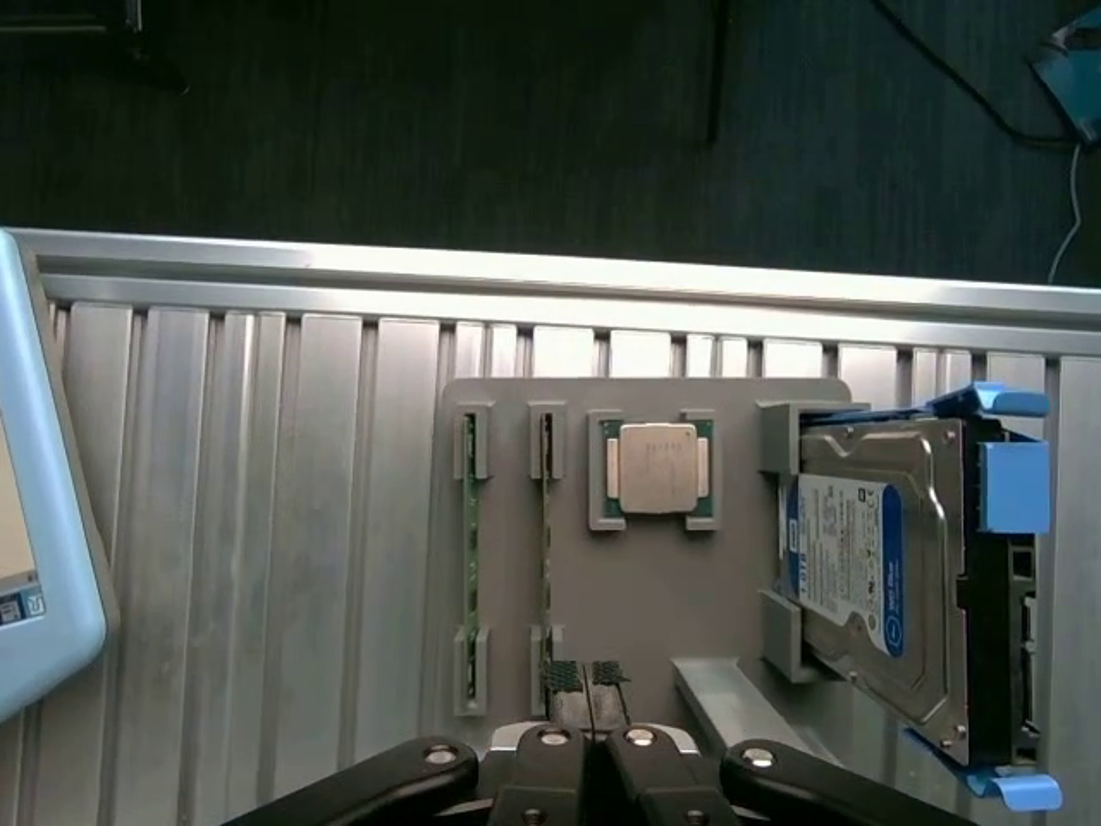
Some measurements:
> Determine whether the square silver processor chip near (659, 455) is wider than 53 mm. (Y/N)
N
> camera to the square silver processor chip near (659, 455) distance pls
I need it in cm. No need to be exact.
33
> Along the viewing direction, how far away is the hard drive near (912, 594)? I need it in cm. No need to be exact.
22
